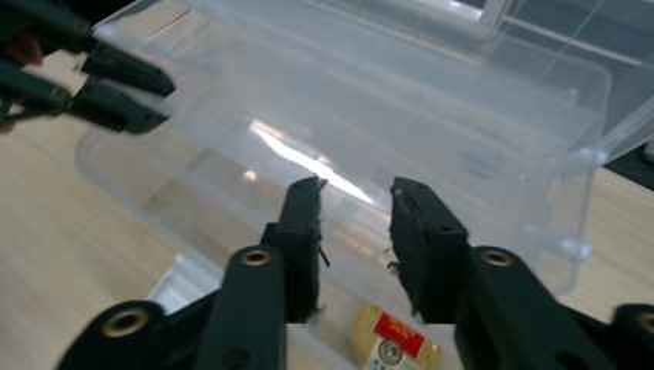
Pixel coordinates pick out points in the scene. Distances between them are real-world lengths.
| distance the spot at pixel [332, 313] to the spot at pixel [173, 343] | 0.240 metres |
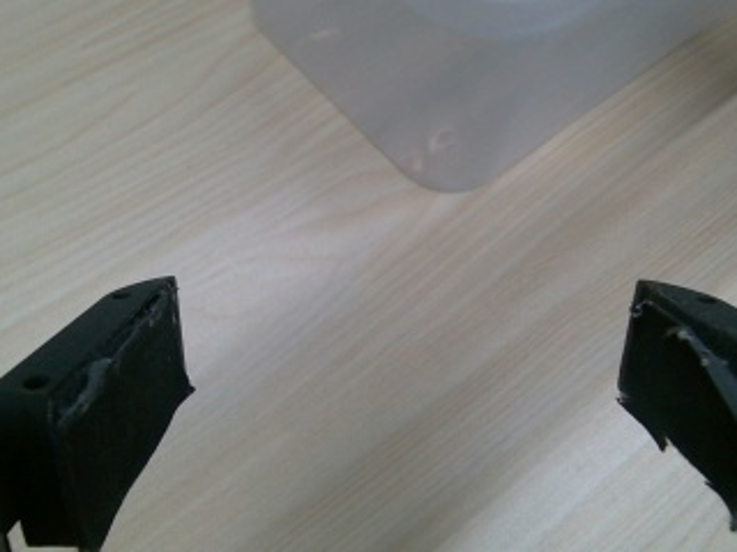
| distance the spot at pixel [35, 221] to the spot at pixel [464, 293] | 0.193 metres |
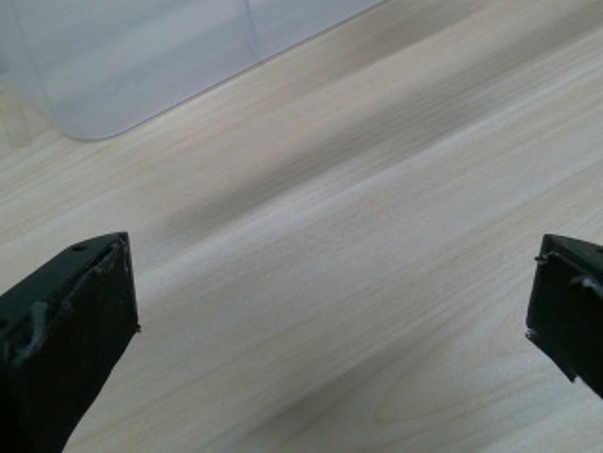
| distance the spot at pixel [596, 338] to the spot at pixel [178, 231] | 0.131 metres |
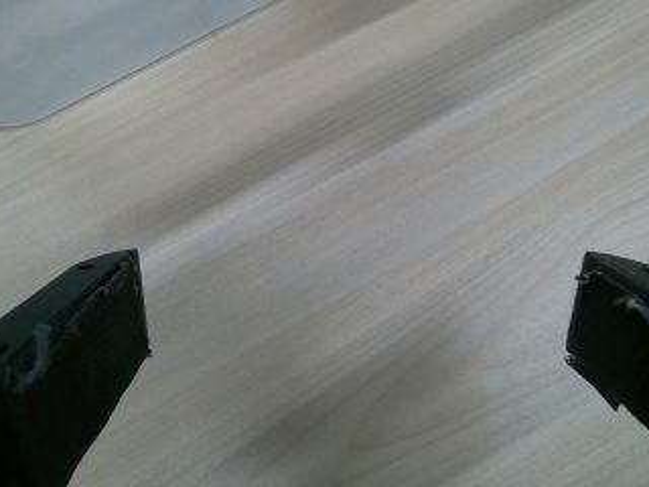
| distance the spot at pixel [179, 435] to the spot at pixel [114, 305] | 0.065 metres |
